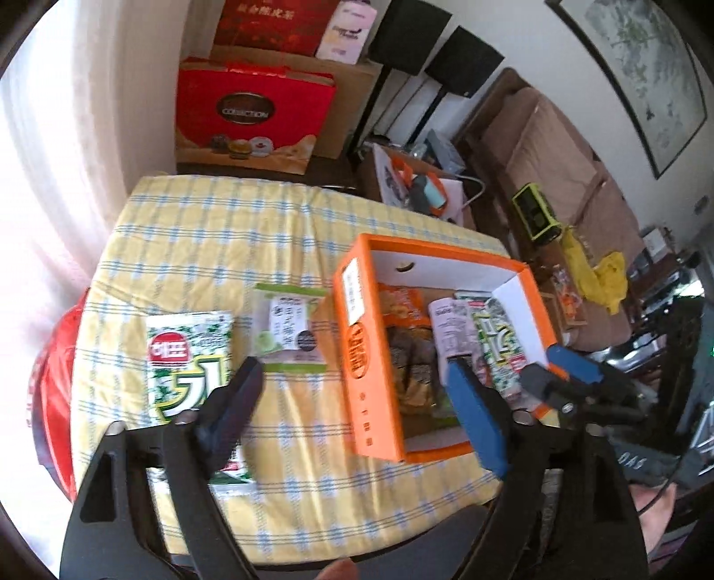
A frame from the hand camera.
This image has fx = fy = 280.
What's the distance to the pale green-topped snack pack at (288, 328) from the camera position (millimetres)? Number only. 213
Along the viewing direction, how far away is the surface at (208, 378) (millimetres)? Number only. 174
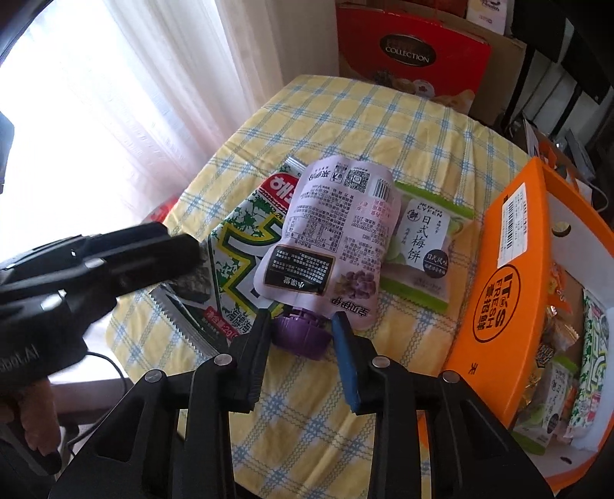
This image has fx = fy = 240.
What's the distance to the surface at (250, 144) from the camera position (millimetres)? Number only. 199
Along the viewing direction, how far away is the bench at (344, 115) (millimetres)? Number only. 194
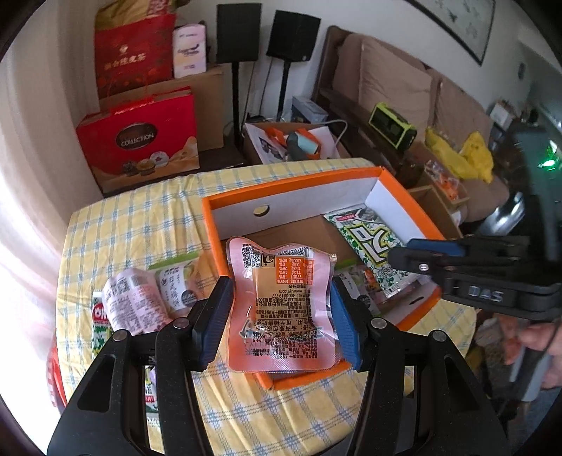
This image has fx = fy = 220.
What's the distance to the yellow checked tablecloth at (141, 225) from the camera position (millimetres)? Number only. 245
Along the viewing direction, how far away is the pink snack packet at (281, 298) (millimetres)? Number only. 113
